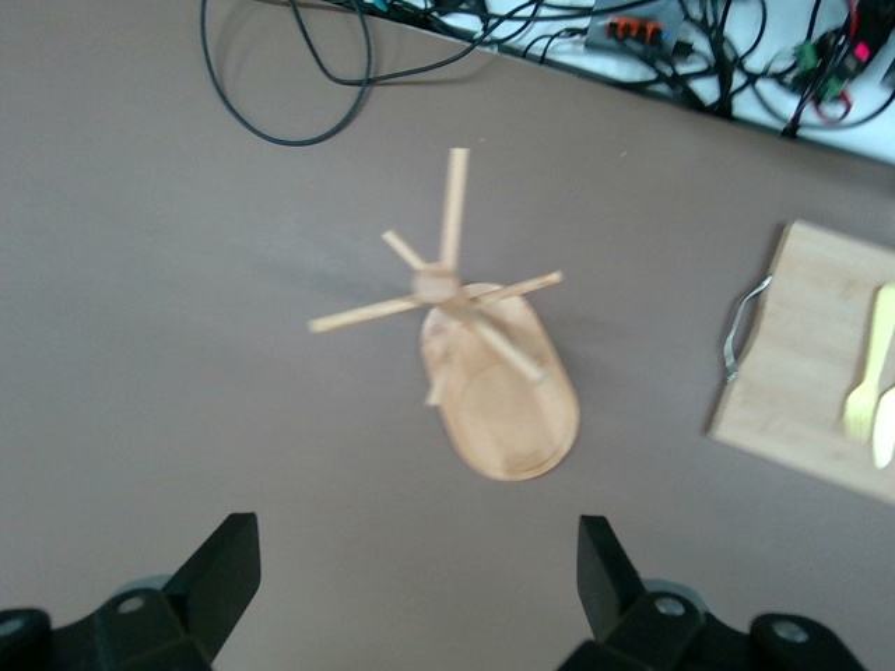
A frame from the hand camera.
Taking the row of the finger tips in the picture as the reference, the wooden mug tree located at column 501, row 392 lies above it.
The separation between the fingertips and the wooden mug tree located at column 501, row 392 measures 42.6 centimetres.
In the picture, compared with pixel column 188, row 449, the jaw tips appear lower.
